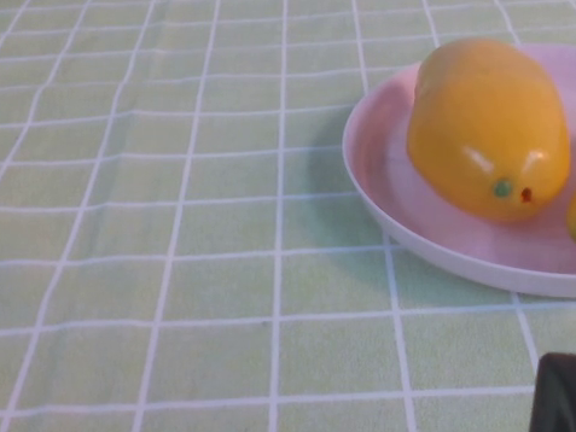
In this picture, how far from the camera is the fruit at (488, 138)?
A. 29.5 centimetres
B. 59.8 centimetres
A
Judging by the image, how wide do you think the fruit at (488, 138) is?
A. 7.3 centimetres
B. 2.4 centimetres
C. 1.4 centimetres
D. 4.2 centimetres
A
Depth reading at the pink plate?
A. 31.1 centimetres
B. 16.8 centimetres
A
